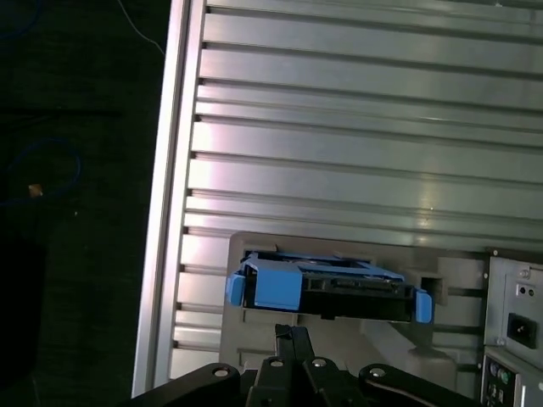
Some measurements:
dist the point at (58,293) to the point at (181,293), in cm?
105.7 centimetres
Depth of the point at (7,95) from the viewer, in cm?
118.5 centimetres
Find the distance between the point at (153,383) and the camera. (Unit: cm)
34.8 centimetres
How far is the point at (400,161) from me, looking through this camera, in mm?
358 millimetres
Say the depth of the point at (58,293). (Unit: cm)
115.8 centimetres
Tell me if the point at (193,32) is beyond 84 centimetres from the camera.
no
